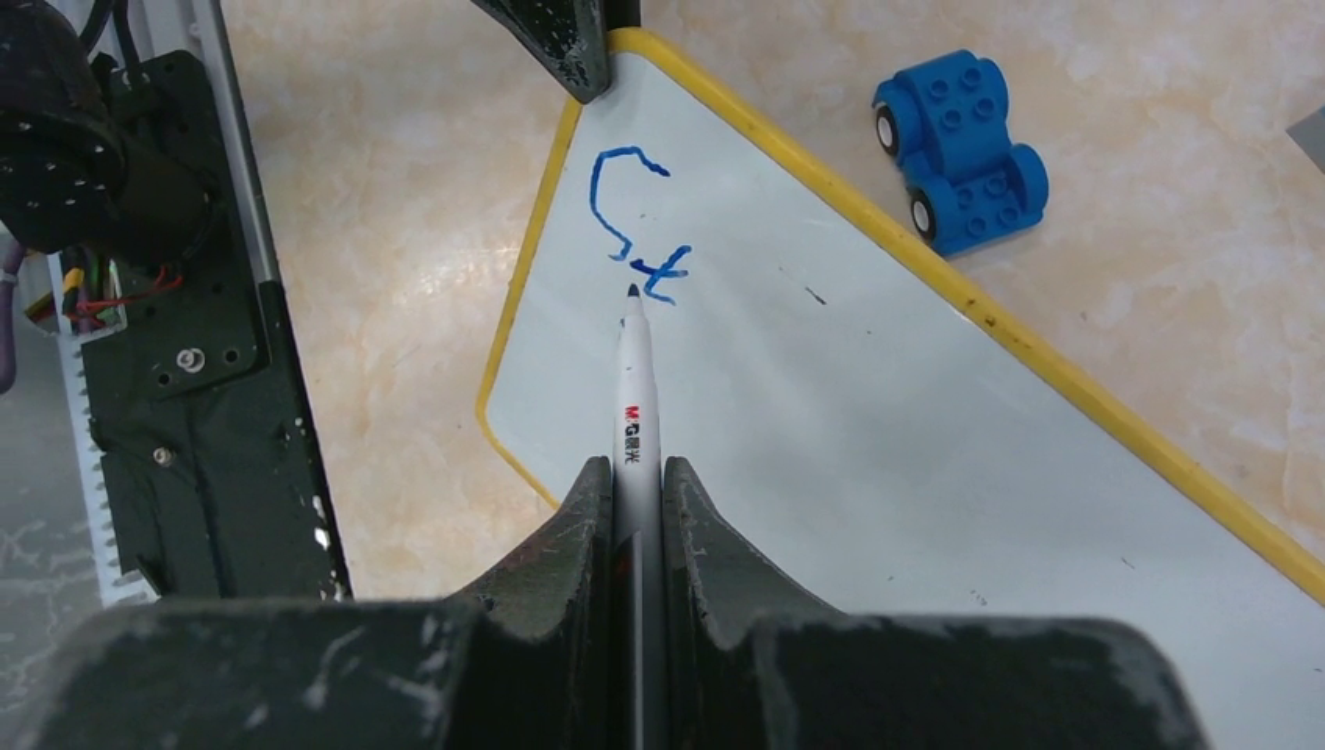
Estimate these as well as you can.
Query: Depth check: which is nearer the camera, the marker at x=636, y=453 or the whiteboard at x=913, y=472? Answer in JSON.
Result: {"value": "marker"}
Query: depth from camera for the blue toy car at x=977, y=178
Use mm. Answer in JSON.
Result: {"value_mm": 330}
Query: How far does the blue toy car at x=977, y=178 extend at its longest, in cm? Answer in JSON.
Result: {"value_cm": 9.1}
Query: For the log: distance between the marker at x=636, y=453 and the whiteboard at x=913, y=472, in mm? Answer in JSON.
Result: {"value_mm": 96}
